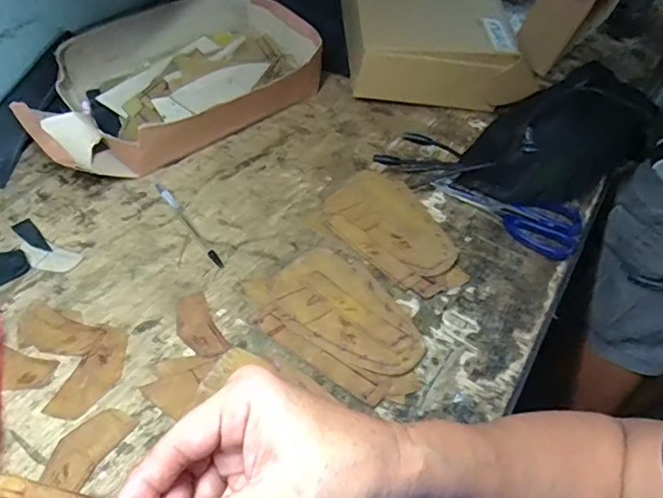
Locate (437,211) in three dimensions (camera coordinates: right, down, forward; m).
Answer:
(0.124, -0.043, 0.635)

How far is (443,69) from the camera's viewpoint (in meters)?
0.699

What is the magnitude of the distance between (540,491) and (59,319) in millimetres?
418

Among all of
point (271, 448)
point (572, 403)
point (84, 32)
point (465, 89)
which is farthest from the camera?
point (572, 403)

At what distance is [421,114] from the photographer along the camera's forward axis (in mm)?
739

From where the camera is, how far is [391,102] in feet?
2.417

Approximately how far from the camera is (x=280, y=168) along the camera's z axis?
0.655m

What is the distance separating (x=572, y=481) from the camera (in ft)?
0.959

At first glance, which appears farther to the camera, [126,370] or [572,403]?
[572,403]

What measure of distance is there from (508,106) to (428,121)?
0.379ft

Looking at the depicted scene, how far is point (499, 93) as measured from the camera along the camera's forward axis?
2.421 feet

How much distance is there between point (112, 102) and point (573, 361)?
2.625 ft

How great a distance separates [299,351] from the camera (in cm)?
49.2

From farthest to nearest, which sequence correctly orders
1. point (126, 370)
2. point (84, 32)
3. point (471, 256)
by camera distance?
point (84, 32) > point (471, 256) > point (126, 370)

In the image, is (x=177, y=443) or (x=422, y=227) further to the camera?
(x=422, y=227)

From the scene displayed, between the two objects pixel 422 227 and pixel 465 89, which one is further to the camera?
pixel 465 89

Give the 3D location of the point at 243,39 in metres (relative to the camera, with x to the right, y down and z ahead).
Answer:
(-0.117, -0.277, 0.717)

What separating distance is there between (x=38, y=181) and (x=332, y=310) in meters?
0.365

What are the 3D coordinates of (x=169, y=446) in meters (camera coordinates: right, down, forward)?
(-0.065, 0.080, 0.219)

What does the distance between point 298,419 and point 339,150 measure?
502 mm

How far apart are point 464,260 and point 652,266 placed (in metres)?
0.330

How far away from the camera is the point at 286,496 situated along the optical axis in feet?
0.677

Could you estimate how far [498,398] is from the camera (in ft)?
1.590
